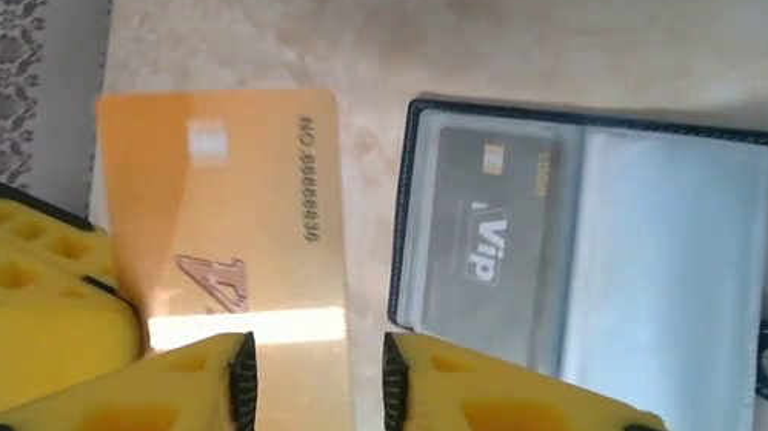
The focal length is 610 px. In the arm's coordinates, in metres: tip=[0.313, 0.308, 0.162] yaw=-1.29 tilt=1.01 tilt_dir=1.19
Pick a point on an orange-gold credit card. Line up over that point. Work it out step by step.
Orange-gold credit card: at (222, 179)
Spot straight below the gripper: (679, 277)
Error right in the picture: about -0.035 m
Error up in the picture: about 0.029 m
Picture right, in the arm's axes = (cos(yaw), sin(yaw)) = (cos(-1.29), sin(-1.29)) = (0.277, -0.961)
Picture up, in the arm's axes = (-sin(yaw), cos(yaw)) = (0.961, 0.277)
Move = error right * picture right + error up * picture up = -0.035 * (0.277, -0.961) + 0.029 * (0.961, 0.277) = (0.018, 0.042) m
Goal = tip + move = (0.313, 0.308) + (0.018, 0.042) = (0.331, 0.350) m
Length of the move = sqrt(0.018^2 + 0.042^2) = 0.046 m
Lined up before moving (within 0.02 m)? 0.046 >= 0.02, so no
